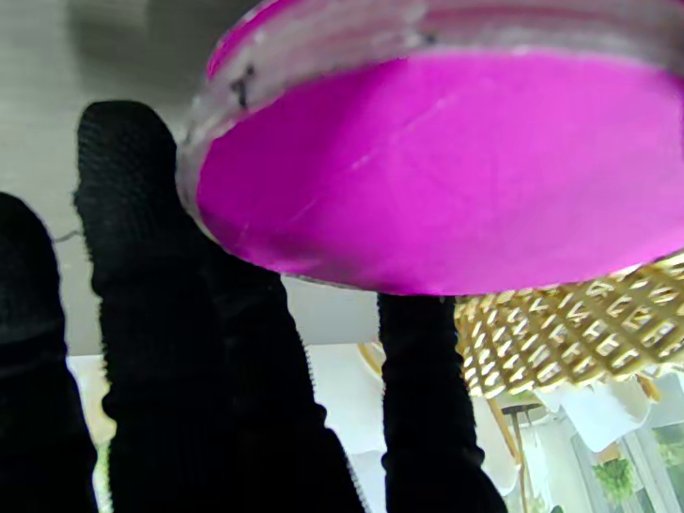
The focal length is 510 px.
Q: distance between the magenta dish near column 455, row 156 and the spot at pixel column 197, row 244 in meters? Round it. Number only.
0.04
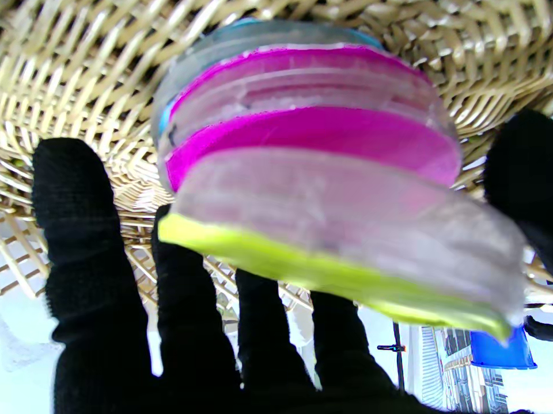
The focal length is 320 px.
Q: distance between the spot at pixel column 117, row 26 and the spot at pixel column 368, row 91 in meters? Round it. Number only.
0.06
